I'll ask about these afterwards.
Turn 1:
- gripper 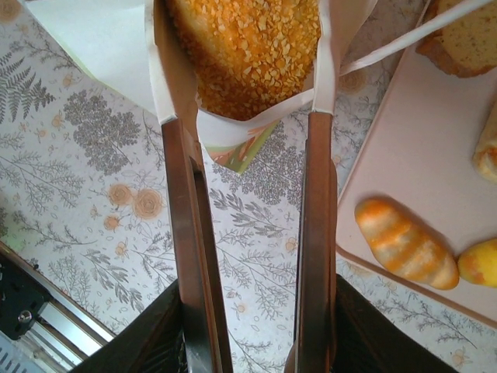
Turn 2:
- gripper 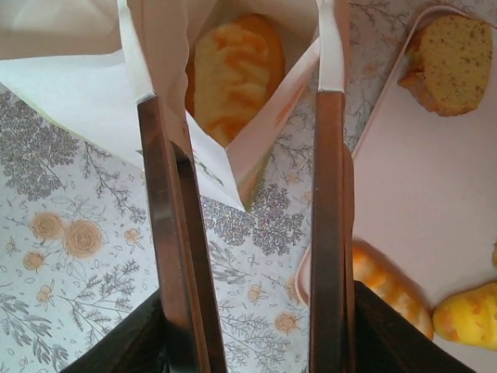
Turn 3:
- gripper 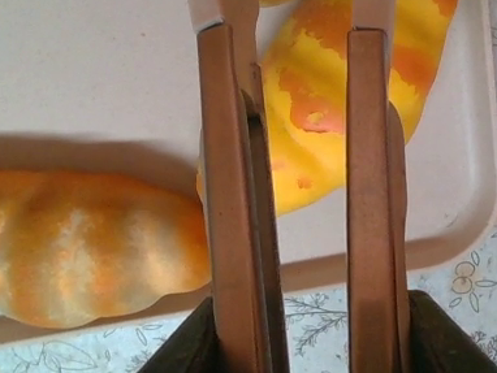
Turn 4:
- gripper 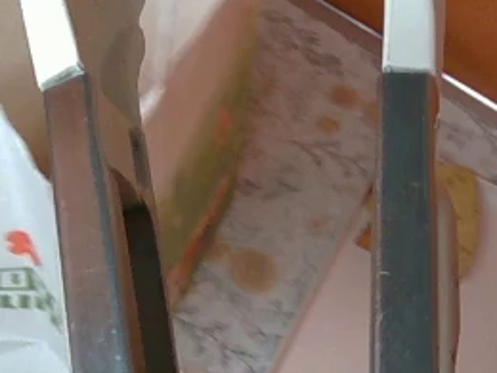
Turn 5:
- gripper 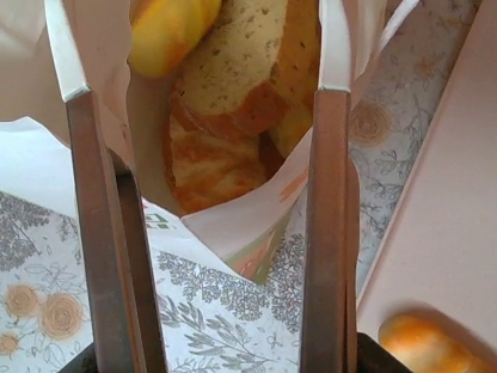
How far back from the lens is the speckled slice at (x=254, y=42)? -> Approx. 10.0 inches
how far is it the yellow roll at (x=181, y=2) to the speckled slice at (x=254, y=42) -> Approx. 1.7 inches
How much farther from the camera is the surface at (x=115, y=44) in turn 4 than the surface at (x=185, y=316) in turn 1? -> 1.2 inches
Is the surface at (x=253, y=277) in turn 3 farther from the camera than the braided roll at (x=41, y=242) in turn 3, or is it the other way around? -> The braided roll at (x=41, y=242) in turn 3
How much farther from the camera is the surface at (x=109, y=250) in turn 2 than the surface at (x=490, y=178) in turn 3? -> 7.2 inches
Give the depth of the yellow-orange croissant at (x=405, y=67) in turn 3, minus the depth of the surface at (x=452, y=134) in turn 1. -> -7.9 inches
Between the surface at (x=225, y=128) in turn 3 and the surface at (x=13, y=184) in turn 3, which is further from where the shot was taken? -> The surface at (x=13, y=184) in turn 3
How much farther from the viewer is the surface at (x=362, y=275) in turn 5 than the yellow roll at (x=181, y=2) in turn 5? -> Approx. 4.7 inches
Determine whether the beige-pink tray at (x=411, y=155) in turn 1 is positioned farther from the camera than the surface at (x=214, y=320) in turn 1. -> Yes
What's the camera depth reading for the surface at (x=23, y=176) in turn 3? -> Approx. 8.1 inches
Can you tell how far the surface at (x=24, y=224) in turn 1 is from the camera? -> Approx. 16.1 inches
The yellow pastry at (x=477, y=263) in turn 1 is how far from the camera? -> Approx. 12.6 inches
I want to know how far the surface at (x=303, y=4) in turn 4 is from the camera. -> Approx. 29.5 inches
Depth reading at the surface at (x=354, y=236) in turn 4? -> Approx. 23.7 inches
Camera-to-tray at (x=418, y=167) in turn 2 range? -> Approx. 15.8 inches
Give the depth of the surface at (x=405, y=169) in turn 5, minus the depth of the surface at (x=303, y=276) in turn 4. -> -7.7 inches
